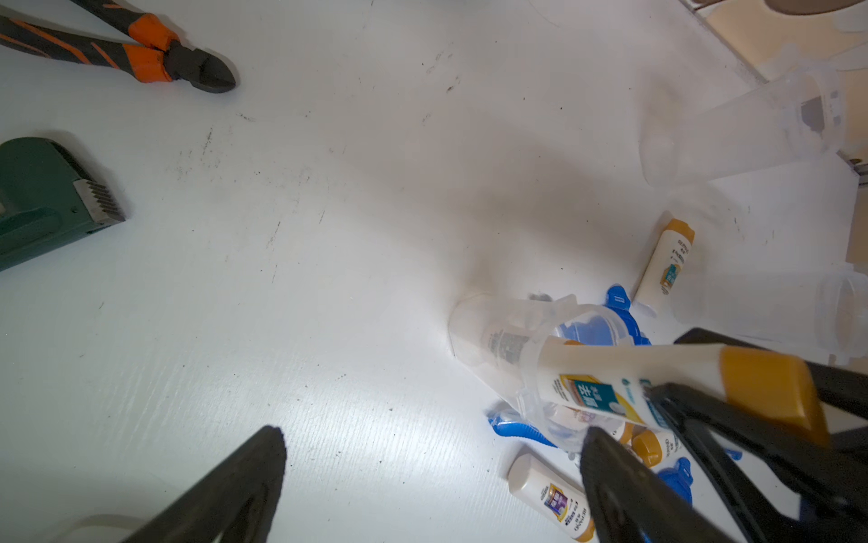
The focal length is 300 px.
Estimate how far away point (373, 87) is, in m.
0.273
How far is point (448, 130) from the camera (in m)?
0.296
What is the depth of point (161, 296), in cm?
22.3
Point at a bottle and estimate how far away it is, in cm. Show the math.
Position in the image: (538, 487)
Endpoints: (542, 513), (566, 482)
Span in pixels = sqrt((566 - 542)^2 + (513 - 482)^2) = 39 px
Real span: about 3.9 cm
Depth = focal length * real span / span in pixels = 300 * 3.9 / 39 = 30.0 cm
